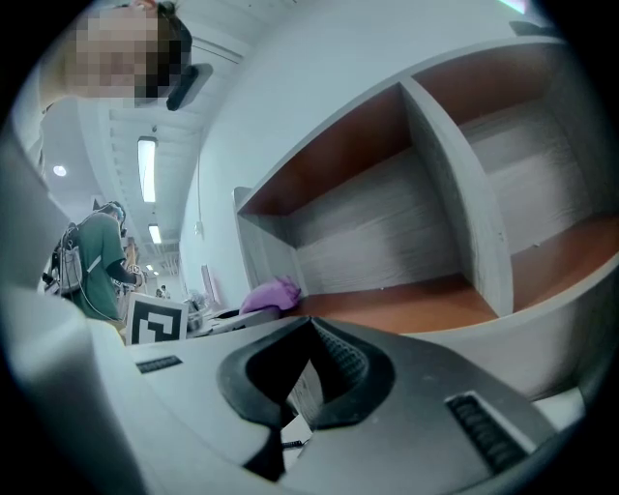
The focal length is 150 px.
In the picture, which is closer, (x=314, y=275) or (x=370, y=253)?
(x=370, y=253)

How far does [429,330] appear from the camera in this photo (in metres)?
0.089

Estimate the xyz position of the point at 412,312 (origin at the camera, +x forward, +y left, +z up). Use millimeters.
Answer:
(126, -106, -71)

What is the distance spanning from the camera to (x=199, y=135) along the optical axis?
1.226 m

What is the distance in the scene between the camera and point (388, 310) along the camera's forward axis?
152 millimetres

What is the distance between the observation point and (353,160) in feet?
0.650

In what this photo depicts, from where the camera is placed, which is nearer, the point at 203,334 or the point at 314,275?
the point at 203,334

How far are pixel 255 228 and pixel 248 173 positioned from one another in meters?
0.331

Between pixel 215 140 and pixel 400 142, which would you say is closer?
pixel 400 142

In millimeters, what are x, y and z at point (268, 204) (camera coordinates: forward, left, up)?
(271, 81, 77)

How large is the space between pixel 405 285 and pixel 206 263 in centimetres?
127.1

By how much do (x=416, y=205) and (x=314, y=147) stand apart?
0.170 metres

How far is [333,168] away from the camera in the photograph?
0.208 meters

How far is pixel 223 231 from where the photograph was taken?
2.252 ft

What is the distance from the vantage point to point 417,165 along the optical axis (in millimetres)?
181

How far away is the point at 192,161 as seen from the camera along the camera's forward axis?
1394mm

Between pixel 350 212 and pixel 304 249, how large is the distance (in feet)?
0.452

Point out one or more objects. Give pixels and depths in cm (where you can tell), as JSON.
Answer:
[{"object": "shelf", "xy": [388, 233], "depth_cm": 22.2}, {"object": "cloth", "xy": [272, 293], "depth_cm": 20.7}, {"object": "grey divider", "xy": [455, 184]}]
